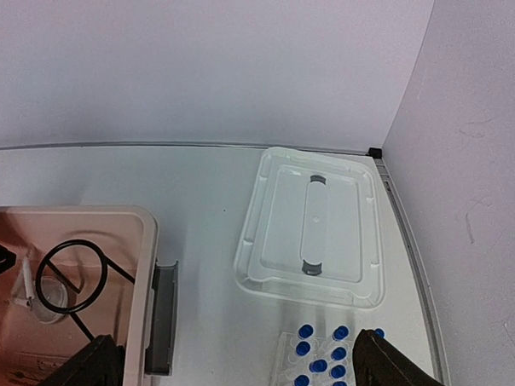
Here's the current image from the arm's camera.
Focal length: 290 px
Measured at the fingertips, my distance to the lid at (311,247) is 35 cm.
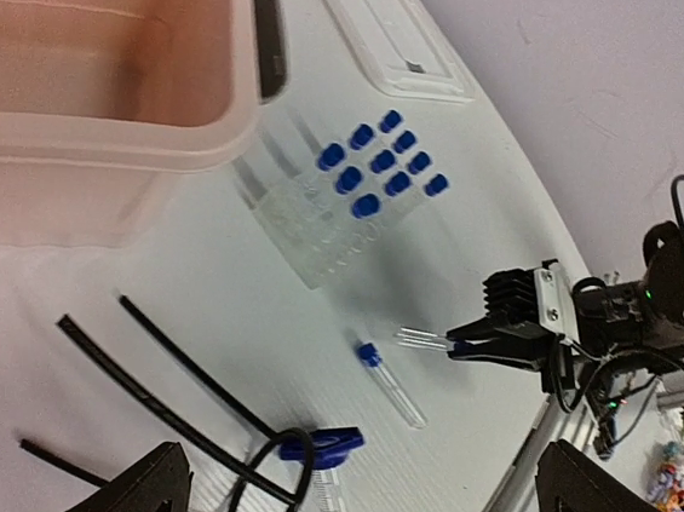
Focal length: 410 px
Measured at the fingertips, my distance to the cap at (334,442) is 15 cm.
